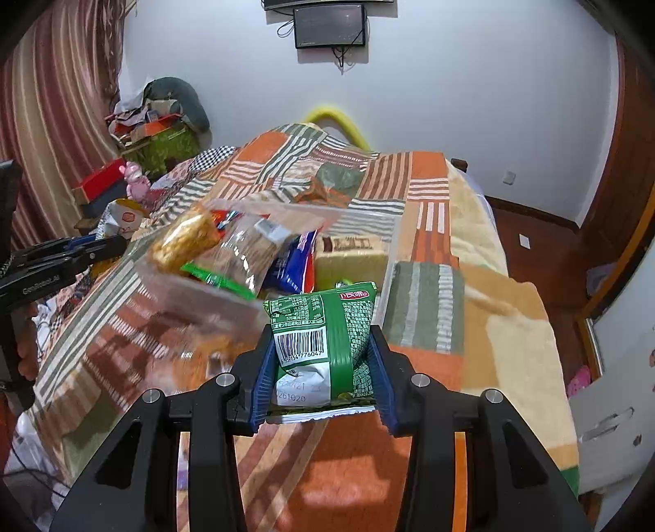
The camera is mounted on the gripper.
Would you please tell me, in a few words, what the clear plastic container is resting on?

On the patterned bed cover

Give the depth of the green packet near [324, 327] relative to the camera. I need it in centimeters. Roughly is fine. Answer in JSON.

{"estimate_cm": 10}

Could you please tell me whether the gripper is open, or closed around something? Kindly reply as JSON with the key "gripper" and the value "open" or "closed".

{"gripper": "closed"}

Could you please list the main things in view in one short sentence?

I can see a black gripper, snack packets, a clear plastic container, a patterned bed cover, a striped curtain and a white wall.

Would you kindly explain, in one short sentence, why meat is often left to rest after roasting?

Resting helps the meat keep its juices when it is sliced.

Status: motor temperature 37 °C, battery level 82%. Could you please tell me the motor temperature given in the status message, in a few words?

37 °C

